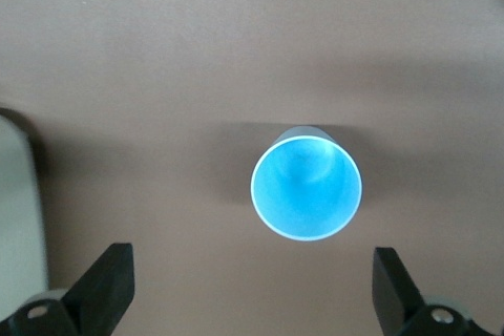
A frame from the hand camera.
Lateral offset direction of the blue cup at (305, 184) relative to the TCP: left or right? right
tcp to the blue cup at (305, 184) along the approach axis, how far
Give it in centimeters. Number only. 20.0
